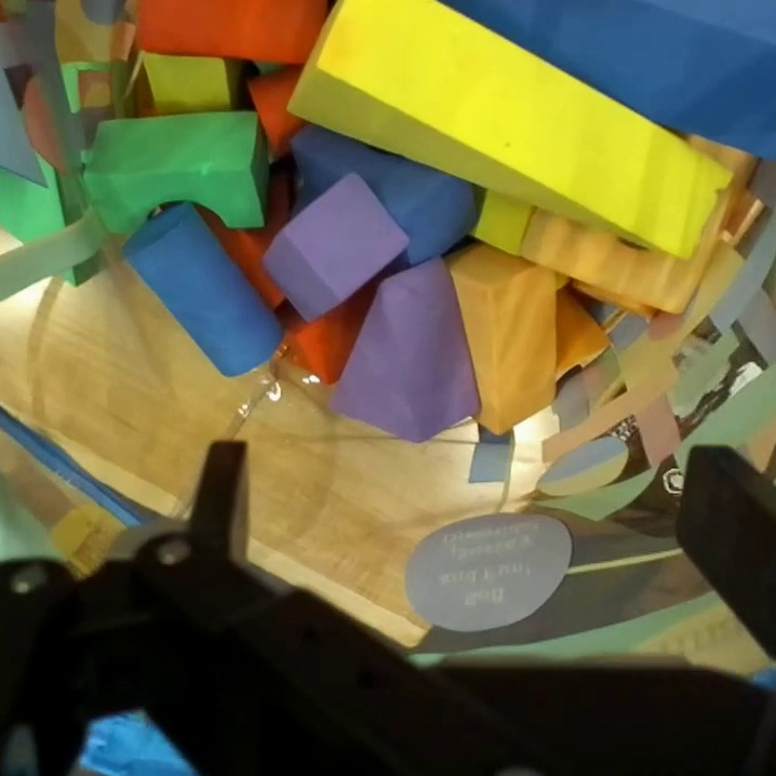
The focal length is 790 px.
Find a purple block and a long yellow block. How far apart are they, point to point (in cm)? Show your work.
Purple block: pixel (343, 239), depth ≈ 31.0 cm
Long yellow block: pixel (419, 85), depth ≈ 26.4 cm
Offset in the image plane ≈ 4.9 cm
Depth offset = 31.0 − 26.4 = 4.6 cm
Straight-line distance = √(offset in the image plane² + depth offset²) = √(4.9² + 4.6²) = 6.7 cm
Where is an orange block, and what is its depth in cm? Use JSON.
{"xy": [270, 39], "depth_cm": 32.4}
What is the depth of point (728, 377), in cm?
28.0
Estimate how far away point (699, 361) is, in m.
0.303
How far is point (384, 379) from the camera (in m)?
0.356
